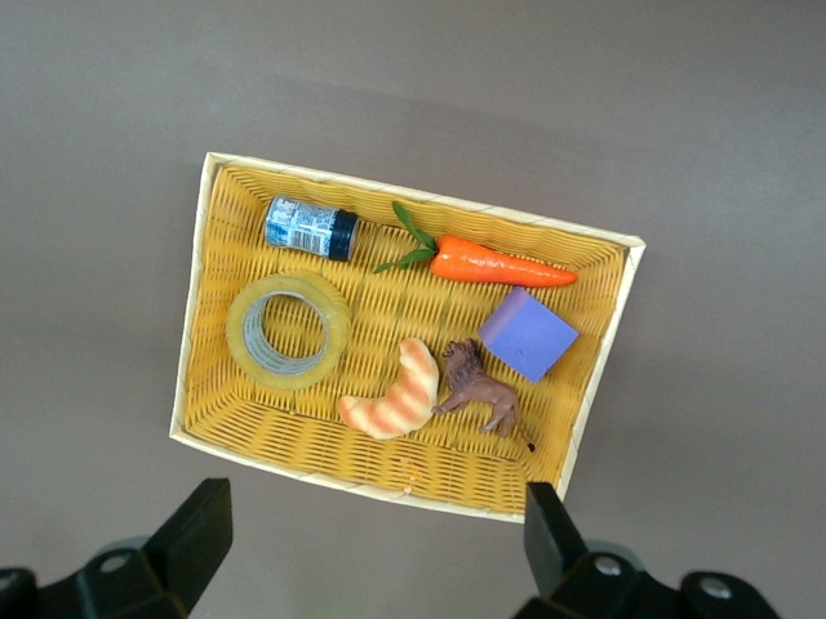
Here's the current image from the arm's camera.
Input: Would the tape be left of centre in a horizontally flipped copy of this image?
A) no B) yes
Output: A
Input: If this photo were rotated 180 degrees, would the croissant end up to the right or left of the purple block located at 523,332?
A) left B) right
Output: B
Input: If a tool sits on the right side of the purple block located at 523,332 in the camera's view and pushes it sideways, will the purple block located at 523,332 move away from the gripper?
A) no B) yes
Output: A
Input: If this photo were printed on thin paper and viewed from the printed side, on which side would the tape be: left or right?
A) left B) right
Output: A
